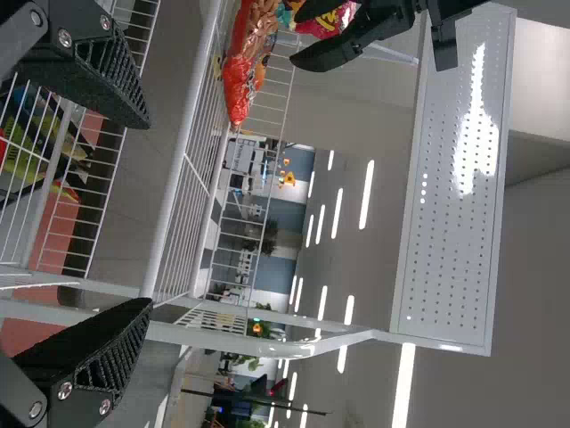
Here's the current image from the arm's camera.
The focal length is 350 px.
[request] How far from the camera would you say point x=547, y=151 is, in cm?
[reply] Approx. 191.1 cm.
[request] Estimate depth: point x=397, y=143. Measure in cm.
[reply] Approx. 217.9 cm.
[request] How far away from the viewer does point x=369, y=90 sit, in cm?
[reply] Approx. 177.6 cm.
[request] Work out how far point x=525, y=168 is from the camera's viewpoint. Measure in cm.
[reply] Approx. 219.1 cm.
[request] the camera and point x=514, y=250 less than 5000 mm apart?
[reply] Yep.
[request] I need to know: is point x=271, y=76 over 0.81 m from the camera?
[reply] Yep.
